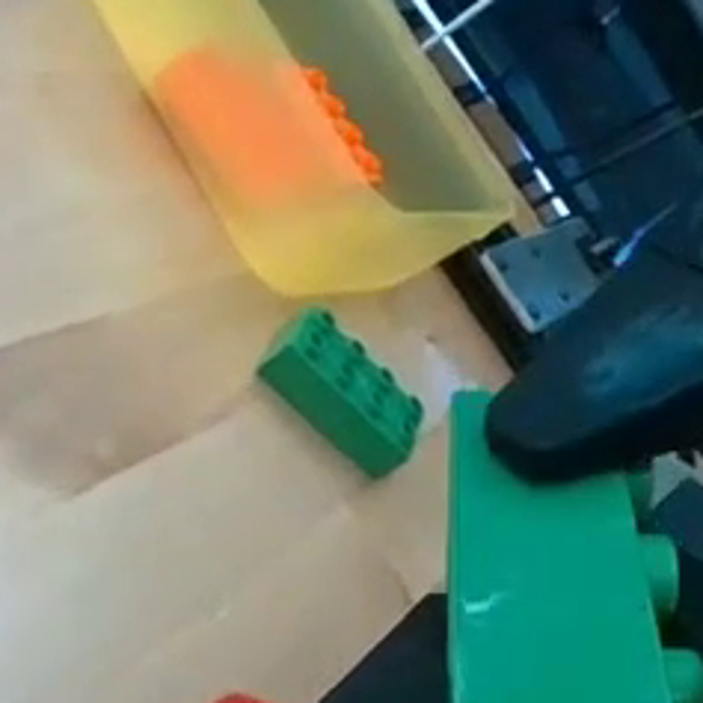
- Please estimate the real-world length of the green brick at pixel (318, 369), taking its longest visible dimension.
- 6.5 centimeters
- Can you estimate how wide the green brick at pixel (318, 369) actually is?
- 3.4 centimeters
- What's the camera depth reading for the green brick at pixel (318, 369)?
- 34.8 centimeters
